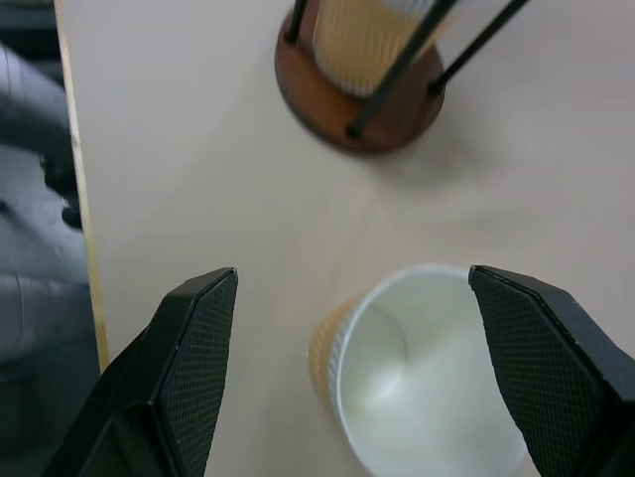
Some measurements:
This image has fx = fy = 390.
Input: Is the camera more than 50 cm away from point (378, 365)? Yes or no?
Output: no
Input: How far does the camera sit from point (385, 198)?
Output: 23.3 cm
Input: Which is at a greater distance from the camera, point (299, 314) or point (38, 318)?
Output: point (38, 318)
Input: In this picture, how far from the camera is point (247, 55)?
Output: 22.9 cm
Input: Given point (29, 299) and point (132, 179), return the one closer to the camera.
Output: point (132, 179)
